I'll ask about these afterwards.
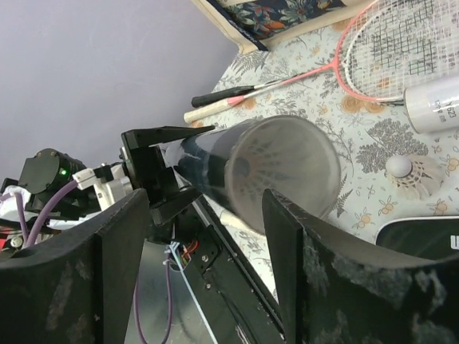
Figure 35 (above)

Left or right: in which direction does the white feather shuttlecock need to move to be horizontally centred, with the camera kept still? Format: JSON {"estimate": "left"}
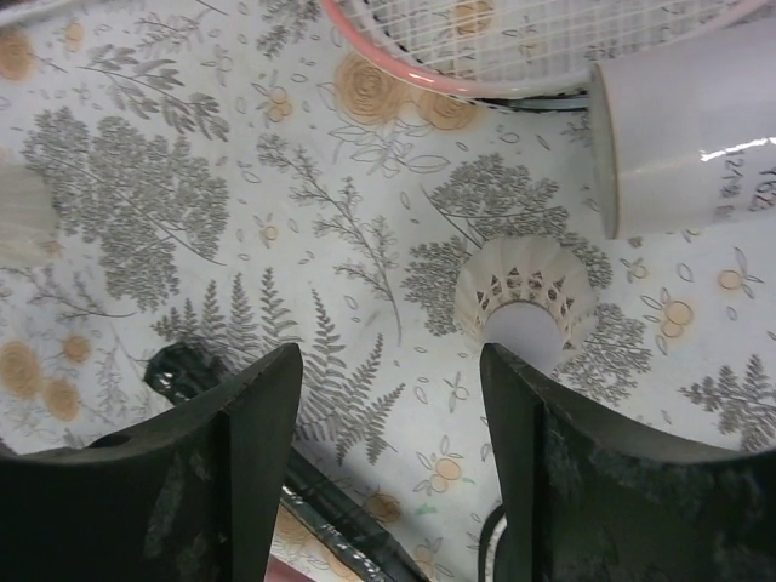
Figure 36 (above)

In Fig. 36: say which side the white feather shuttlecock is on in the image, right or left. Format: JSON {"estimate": "left"}
